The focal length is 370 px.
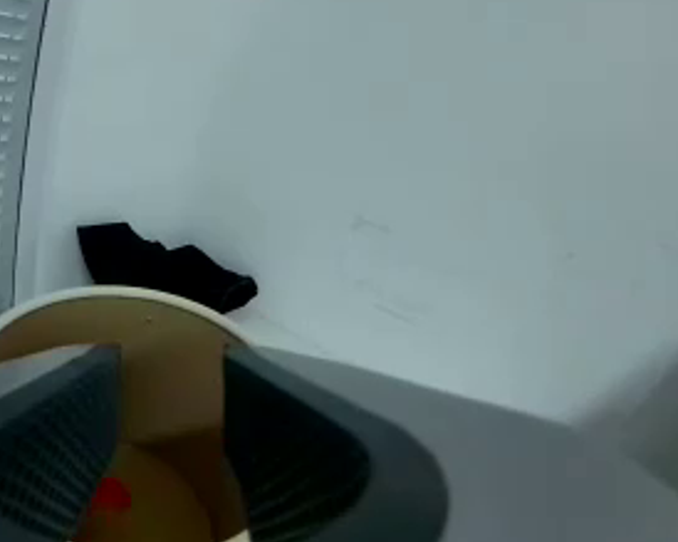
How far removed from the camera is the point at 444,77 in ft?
1.471

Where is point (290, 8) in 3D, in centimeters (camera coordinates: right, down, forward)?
(-4.1, -36.1, 45.0)

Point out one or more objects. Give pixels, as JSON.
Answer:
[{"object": "red block", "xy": [115, 501]}, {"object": "container", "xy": [124, 347]}]

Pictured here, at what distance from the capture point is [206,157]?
550 millimetres

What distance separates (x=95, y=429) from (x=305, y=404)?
55 millimetres

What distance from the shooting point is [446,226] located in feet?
1.665

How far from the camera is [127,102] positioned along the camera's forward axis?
383 millimetres

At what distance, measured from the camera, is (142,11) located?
0.337 m

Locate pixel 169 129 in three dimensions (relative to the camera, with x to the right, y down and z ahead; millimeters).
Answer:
(-242, -205, 490)

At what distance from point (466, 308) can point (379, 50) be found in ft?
1.137

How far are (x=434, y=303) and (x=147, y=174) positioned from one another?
0.437m

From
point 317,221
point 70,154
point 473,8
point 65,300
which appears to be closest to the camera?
point 65,300

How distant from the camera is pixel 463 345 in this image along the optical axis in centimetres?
54.8

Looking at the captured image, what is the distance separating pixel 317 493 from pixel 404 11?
0.512m

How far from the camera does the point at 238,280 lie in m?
0.561

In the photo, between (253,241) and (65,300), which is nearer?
(65,300)

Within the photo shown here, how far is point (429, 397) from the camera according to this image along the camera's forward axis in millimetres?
92

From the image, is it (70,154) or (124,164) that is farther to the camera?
(124,164)
